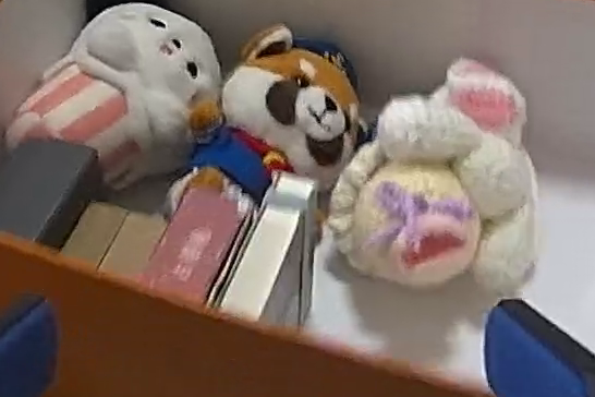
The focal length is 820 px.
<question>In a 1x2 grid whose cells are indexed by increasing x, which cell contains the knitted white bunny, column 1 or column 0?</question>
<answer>column 1</answer>
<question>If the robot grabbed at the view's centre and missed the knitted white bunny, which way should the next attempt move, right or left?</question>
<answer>right</answer>
